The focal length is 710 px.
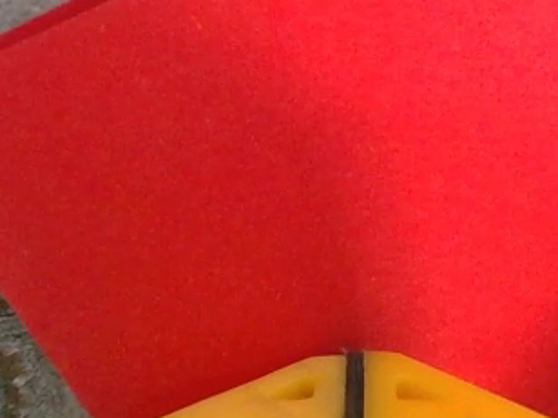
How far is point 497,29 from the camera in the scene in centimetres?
8.5

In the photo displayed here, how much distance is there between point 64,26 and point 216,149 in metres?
0.019

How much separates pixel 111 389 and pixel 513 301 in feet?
0.182

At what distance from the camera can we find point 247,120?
0.249ft

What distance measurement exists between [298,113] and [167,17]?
0.018 metres

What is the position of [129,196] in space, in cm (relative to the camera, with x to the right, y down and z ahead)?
(-1.5, -0.1, 7.4)

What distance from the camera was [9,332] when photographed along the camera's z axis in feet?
0.252

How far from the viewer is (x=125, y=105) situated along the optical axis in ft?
0.232

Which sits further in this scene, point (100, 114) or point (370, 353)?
point (370, 353)

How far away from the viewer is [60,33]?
0.067 m

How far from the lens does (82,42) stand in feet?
0.221

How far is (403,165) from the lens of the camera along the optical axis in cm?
8.6

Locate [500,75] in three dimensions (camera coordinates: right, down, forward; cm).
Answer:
(2.8, -1.7, 8.8)

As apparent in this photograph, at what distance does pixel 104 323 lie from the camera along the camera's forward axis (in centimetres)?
7.8

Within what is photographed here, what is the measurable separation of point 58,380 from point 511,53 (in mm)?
66

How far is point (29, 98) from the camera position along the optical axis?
67mm

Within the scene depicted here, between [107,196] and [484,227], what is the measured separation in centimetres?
5.0

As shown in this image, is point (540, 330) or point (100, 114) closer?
point (100, 114)

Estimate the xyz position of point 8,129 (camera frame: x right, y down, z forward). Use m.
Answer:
(-0.025, -0.008, 0.068)

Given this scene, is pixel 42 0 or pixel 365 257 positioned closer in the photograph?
pixel 42 0

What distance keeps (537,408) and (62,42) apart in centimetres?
8.7
